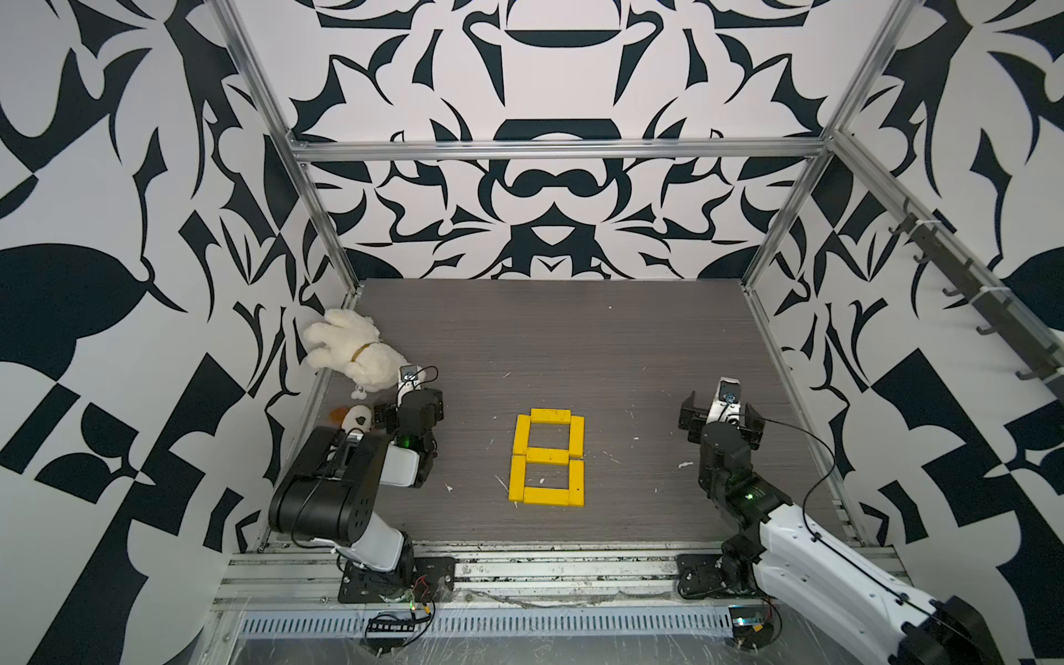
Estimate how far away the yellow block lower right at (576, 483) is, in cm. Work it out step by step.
Edges: (576, 460), (576, 506)
Physical size: about 9.0 cm
Size in pixels = 506 - 460 = 46 px
Focal length: about 420 px
Depth = focal length * physical size / size in pixels = 420 * 9.0 / 46 = 82.2 cm
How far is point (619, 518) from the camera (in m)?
0.826
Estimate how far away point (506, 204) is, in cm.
107.9
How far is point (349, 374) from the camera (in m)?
0.926
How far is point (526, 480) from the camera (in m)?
0.868
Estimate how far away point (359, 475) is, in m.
0.478
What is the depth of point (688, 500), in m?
0.845
